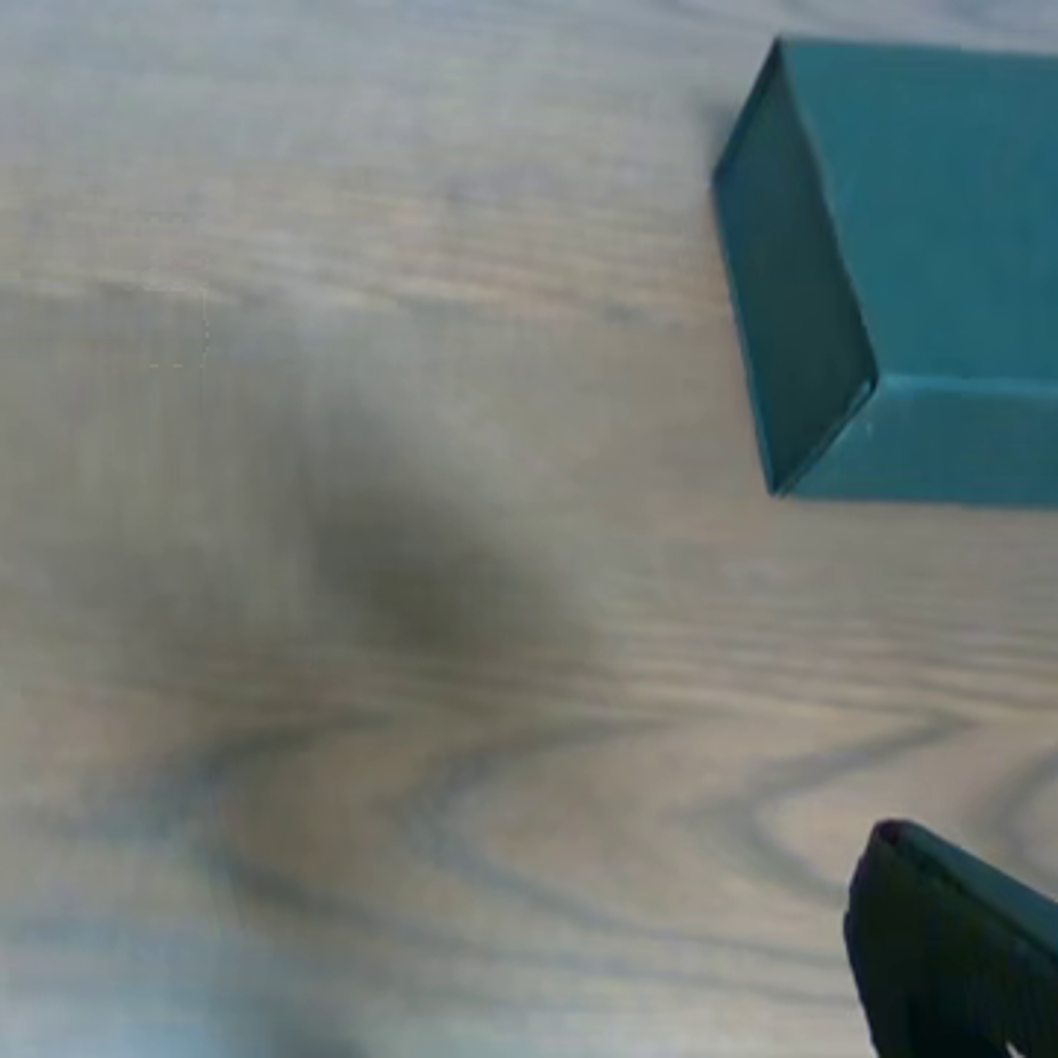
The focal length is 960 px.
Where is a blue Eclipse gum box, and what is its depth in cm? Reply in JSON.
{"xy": [1033, 260], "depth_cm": 34.4}
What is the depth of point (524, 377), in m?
0.41
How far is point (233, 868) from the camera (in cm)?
31.0
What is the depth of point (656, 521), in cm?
38.1
